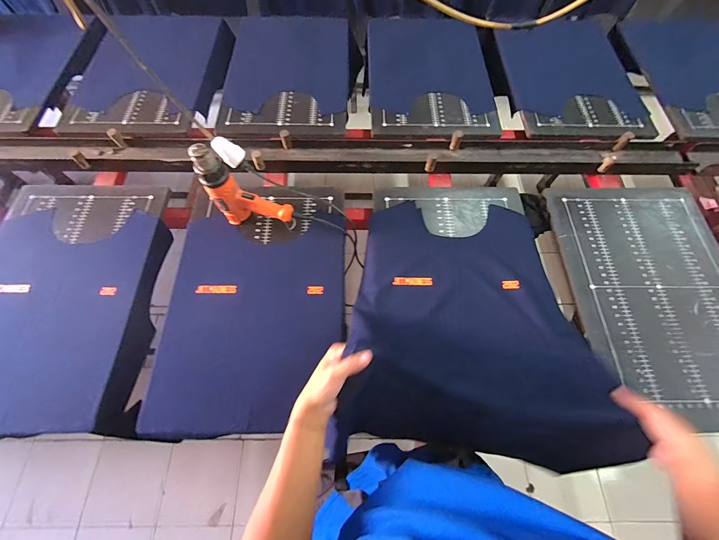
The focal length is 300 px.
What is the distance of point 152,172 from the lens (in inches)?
34.25

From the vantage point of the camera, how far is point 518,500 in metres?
0.334

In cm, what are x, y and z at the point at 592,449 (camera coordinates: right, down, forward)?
(41.7, 32.1, 54.3)

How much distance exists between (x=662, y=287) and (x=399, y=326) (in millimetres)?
661

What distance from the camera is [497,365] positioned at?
609 mm

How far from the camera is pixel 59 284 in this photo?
2.539ft

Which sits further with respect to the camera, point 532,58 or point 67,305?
point 532,58

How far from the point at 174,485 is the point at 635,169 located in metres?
2.185

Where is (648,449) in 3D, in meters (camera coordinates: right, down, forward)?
(0.492, 0.305, 0.515)

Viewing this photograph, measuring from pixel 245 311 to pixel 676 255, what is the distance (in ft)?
3.563

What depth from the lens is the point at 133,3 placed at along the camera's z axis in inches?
63.45

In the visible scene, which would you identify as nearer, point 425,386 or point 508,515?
point 508,515

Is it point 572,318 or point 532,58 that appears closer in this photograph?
point 572,318

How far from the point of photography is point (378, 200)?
2.732 feet

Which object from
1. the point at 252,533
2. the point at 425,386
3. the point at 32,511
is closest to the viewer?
the point at 252,533

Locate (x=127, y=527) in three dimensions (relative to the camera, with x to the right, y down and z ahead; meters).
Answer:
(-1.033, 1.146, 1.346)

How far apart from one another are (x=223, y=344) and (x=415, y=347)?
1.391ft

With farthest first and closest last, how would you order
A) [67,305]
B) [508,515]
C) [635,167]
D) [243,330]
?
1. [635,167]
2. [67,305]
3. [243,330]
4. [508,515]

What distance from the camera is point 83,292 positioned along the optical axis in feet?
2.593

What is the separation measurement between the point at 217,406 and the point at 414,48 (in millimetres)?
1342

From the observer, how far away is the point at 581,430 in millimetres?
547

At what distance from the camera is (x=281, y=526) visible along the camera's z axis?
354mm

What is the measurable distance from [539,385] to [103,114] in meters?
1.438
